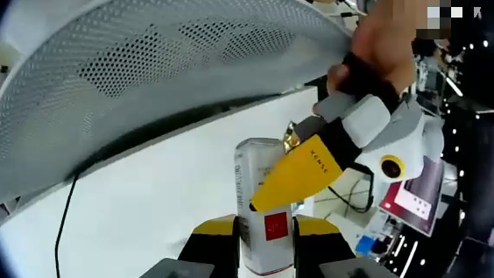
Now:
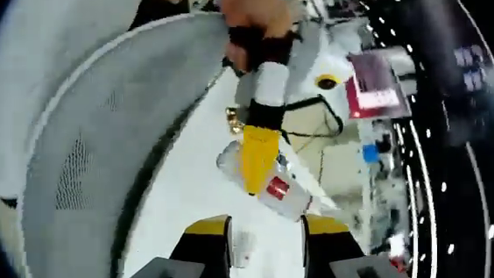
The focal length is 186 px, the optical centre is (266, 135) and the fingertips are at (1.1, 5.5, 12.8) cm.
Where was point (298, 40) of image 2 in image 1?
[406, 105]
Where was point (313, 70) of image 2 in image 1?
[392, 145]
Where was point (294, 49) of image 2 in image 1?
[400, 111]
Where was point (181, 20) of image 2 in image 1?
[314, 12]
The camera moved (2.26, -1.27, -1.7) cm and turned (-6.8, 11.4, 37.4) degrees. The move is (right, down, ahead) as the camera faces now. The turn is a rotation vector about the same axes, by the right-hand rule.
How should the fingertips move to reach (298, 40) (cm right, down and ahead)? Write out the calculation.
Same point in image 1: (406, 105)
Lens distortion: too large to triangulate
Estimated depth ~ 14.7 cm
Right of the camera ~ 2.8 cm
Down from the camera ~ -8.4 cm
From the fingertips = (right, down, depth) - fingertips = (2.8, -8.4, 14.7) - (1.1, 5.5, 12.8) = (1.7, -13.9, 1.9) cm
If I closed now, would that point be between the fingertips? no
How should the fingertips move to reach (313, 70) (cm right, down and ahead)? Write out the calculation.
Same point in image 1: (392, 145)
Lens distortion: too large to triangulate
Estimated depth ~ 17.1 cm
Right of the camera ~ 4.6 cm
Down from the camera ~ -6.4 cm
From the fingertips = (right, down, depth) - fingertips = (4.6, -6.4, 17.1) - (1.1, 5.5, 12.8) = (3.5, -11.9, 4.3) cm
If I closed now, would that point be between the fingertips? no
